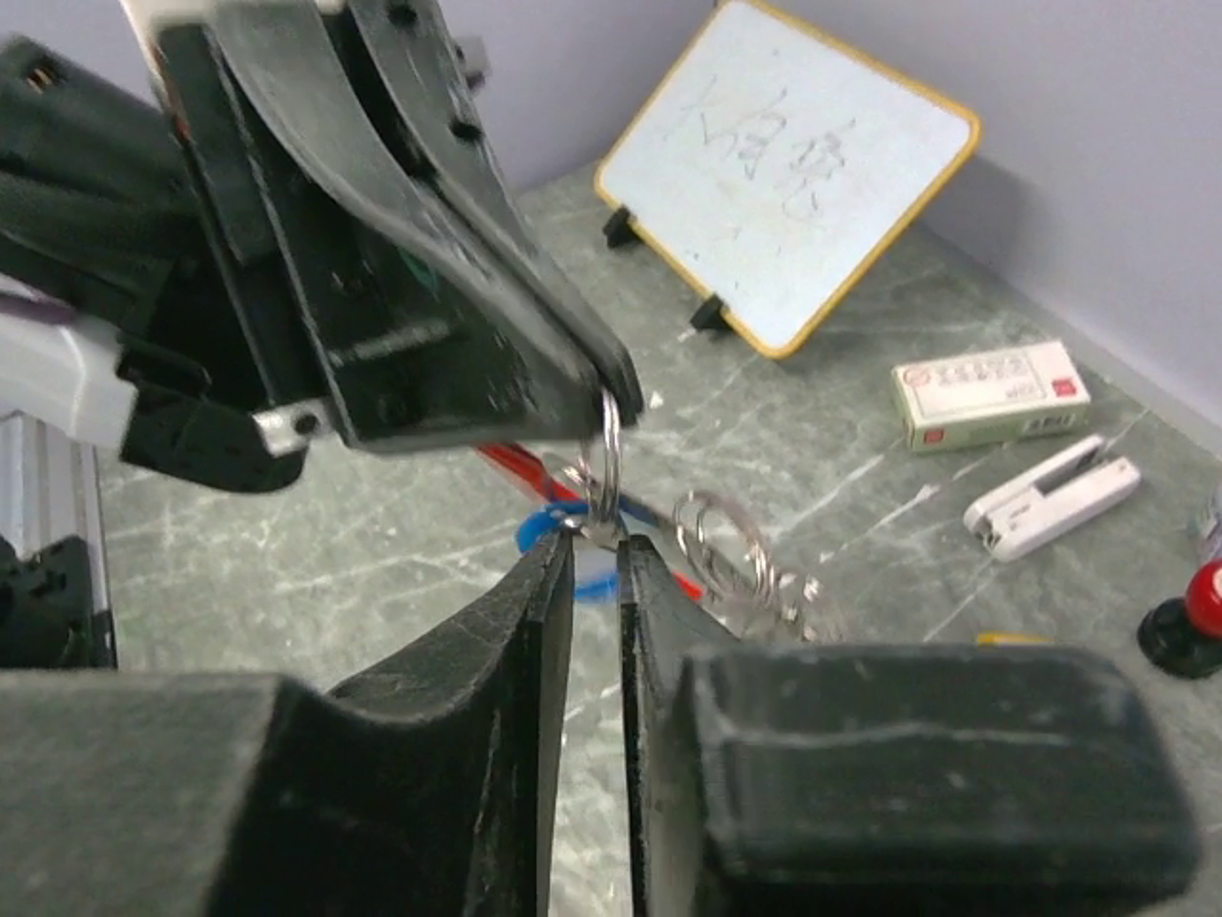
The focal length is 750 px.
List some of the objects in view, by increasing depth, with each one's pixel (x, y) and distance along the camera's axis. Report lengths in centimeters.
1. white stapler: [1075, 484]; 45.4 cm
2. staple box: [967, 400]; 49.2 cm
3. small whiteboard: [774, 161]; 59.3 cm

